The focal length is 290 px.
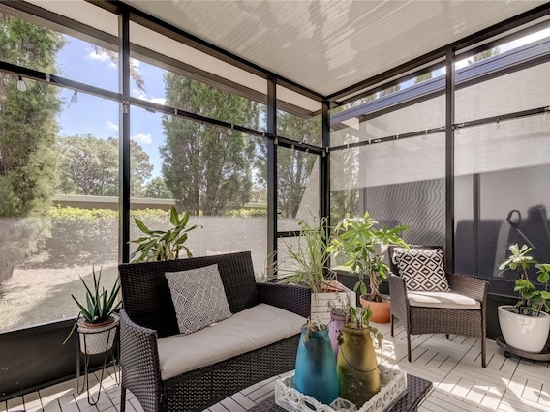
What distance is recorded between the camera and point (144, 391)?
1.50 meters

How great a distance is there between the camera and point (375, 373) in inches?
49.6

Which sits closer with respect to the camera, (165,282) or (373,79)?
(165,282)

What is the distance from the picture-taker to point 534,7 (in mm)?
2736

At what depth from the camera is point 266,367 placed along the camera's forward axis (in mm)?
1846

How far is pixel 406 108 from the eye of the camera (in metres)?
3.72

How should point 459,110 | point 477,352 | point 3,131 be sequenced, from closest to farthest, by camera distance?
point 3,131, point 477,352, point 459,110

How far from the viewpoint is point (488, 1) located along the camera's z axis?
103 inches

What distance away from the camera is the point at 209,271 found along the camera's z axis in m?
2.20

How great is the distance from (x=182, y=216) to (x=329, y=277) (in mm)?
1805

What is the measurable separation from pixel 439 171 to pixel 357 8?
77.8 inches

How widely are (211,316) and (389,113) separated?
10.8 feet

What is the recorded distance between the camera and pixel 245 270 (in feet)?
8.33

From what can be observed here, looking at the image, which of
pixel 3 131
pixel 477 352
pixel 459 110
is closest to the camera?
pixel 3 131

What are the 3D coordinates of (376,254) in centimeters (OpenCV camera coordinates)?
(117, 57, 345)

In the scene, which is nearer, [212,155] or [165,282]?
[165,282]

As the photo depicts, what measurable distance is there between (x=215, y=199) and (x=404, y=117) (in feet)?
8.38

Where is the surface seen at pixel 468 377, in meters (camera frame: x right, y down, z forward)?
(1.49, 1.33, 2.33)

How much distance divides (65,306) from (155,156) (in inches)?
57.0

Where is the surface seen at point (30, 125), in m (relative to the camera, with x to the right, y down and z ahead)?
(-1.82, -0.60, 2.10)

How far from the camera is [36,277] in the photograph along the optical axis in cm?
211

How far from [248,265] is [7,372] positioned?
1.84m

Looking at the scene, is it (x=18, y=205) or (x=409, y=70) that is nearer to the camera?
(x=18, y=205)
